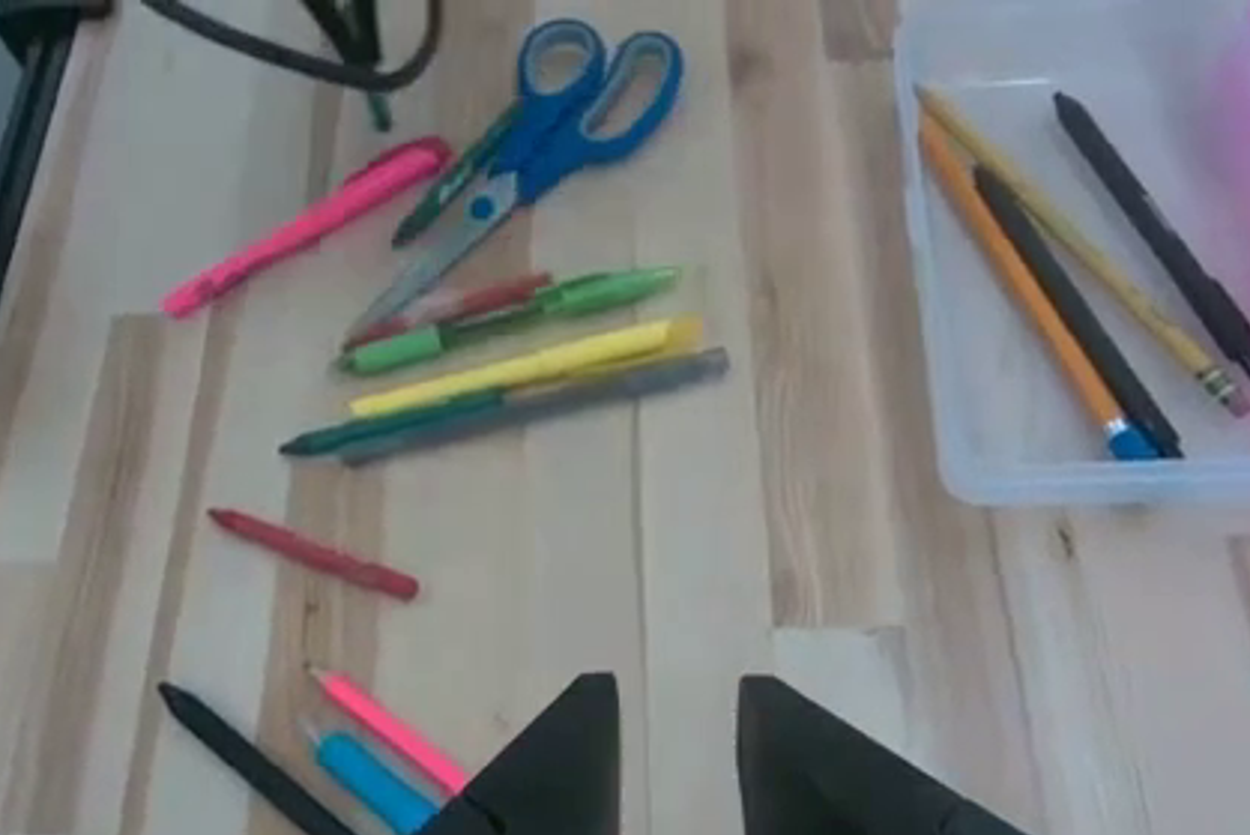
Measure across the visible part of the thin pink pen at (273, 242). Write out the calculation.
Physical span ≈ 13.6 cm
Edge pixels: (166, 306), (444, 142)
Apparent span = sqrt((444 - 166)^2 + (306 - 142)^2) = 323 px
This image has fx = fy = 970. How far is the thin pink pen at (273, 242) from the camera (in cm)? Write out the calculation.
Distance = focal length * physical span / apparent span = 970 * 13.6 / 323 = 40.8 cm
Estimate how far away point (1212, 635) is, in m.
0.316
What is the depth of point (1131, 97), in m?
0.401
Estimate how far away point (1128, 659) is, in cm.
31.5
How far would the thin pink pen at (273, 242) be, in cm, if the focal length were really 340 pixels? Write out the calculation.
Distance = focal length * physical span / apparent span = 340 * 13.6 / 323 = 14.3 cm
